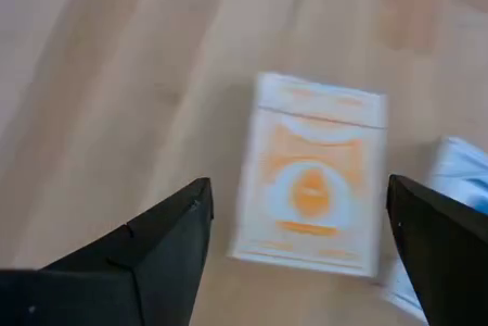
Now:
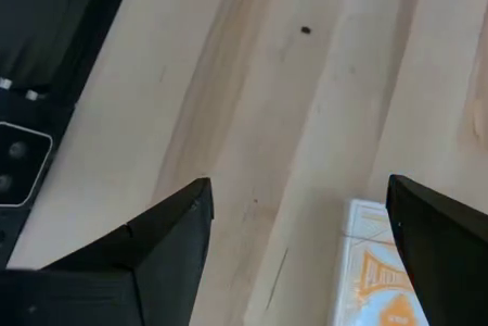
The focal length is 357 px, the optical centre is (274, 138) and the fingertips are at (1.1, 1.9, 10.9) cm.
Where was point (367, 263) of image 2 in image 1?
[278, 136]
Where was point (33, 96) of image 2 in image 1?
out of view
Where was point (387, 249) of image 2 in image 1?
[300, 122]
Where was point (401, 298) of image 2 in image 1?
[315, 170]
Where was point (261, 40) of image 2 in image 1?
out of view
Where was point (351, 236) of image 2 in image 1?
[263, 107]
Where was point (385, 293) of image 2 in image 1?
[297, 164]
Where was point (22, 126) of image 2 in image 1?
out of view
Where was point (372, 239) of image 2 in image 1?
[284, 111]
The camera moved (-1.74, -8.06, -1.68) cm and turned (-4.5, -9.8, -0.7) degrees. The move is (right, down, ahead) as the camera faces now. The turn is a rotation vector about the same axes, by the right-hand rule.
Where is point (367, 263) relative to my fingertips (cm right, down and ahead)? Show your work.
Same point in image 1: (278, 136)
Lens distortion: small
Corrected for the turn = (278, 136) rotated by (4.5, 9.8, 0.7) degrees = (340, 108)
Shift in y = 108 − 263 = -155 px
Pixels from centre = 108 − 138 = -30 px
Depth = (focal length × move down − pixels from centre × move ahead) ÷ shift = (357 × (-8.06) − (-30) × (-1.68)) ÷ (-155) = (-2877.42 − 50.4) ÷ (-155) = -2927.82 ÷ (-155) = 18.9 cm
Right of the camera = (x − centre x) × depth ÷ focal length = (367 − 274) × 18.9 ÷ 357 = 4.9 cm
Down from the camera = (y − centre y) × depth ÷ focal length = (263 − 138) × 18.9 ÷ 357 = 6.6 cm
From the fingertips = (right, down, depth) − fingertips = (4.9, 6.6, 18.9) − (1.1, 1.9, 10.9) = (3.8, 4.7, 8.0) cm
Between the fingers? no
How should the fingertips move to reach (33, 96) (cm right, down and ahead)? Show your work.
Same point in image 1: out of view, so can't triangulate
Estimated depth ≈ 20.1 cm
Right of the camera ≈ -13.8 cm
Down from the camera ≈ -2.4 cm
From the fingertips = (right, down, depth) − fingertips = (-13.8, -2.4, 20.1) − (1.1, 1.9, 10.9) = (-14.9, -4.3, 9.2) cm
Between the fingers? no
